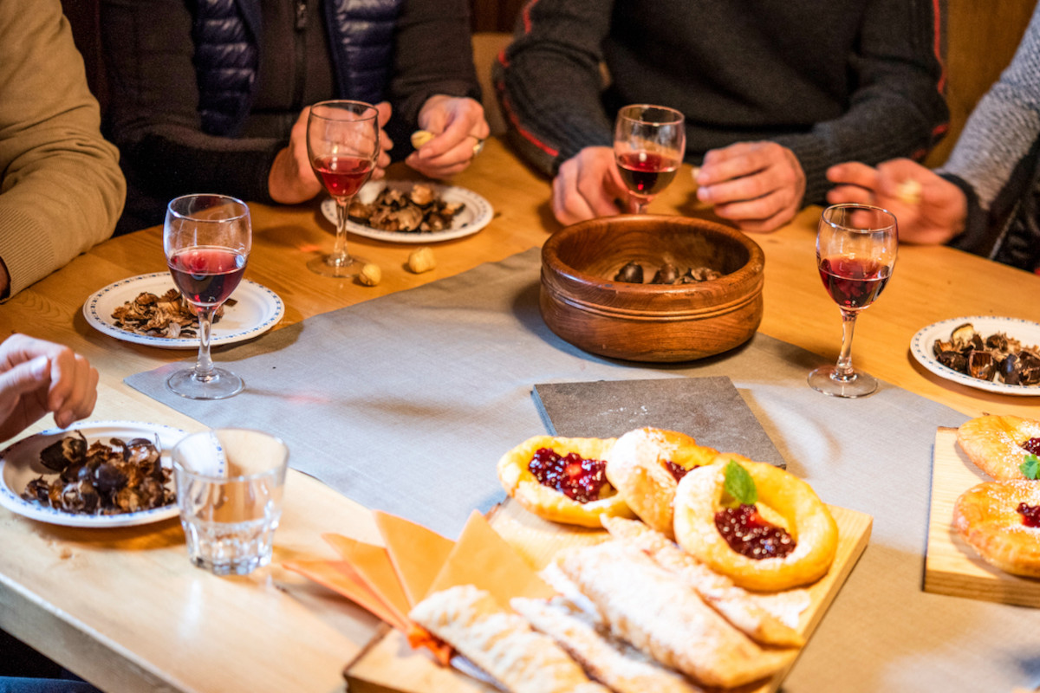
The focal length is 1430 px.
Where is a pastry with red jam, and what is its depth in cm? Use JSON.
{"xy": [755, 524], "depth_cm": 91.5}
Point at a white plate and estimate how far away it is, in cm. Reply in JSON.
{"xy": [224, 331], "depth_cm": 119.7}
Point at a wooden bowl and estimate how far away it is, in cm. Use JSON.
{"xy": [650, 305], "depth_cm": 116.7}
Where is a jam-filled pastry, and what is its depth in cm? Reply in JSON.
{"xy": [718, 586], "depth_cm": 85.5}
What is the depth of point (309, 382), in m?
1.14
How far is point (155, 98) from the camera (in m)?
1.63
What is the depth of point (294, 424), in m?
1.07
